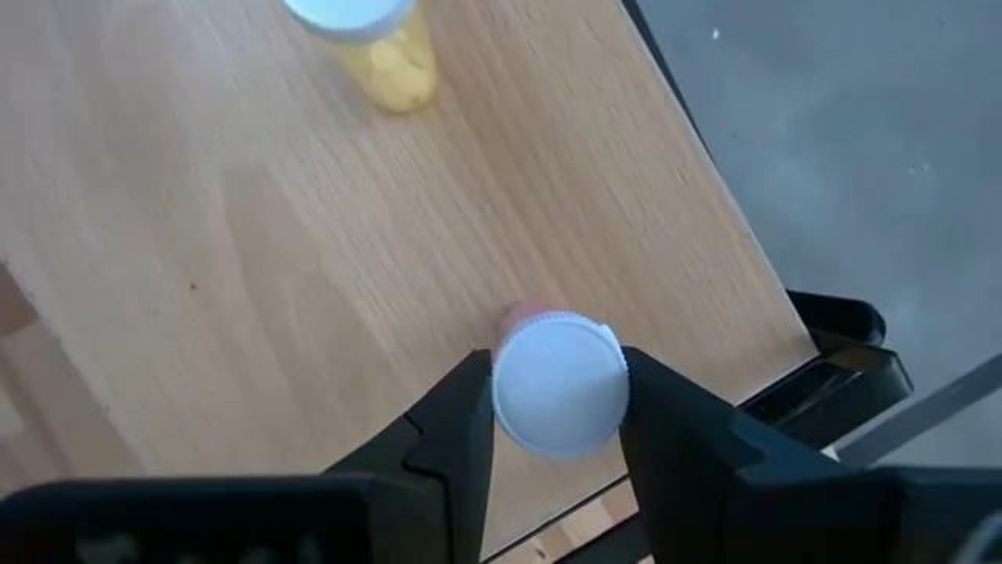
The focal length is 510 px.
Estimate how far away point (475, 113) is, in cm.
15.5
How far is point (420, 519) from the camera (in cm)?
4.9
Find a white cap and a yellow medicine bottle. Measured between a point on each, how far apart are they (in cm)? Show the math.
White cap: at (561, 375), depth ≈ 9.3 cm
Yellow medicine bottle: at (373, 30), depth ≈ 9.1 cm
Gap in the image plane ≈ 7.1 cm
Depth gap = 9.3 - 9.1 = 0.2 cm
Straight-line distance = √(gap in the image plane² + depth gap²) = √(7.1² + 0.2²) = 7.1 cm
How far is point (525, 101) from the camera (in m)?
0.156
